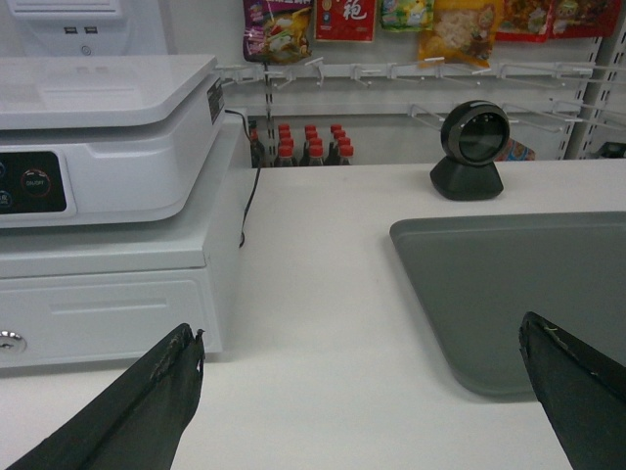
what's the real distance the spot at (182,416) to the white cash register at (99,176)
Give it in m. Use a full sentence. The spot at (182,416) and the white cash register at (99,176) sit about 0.197 metres from each other.
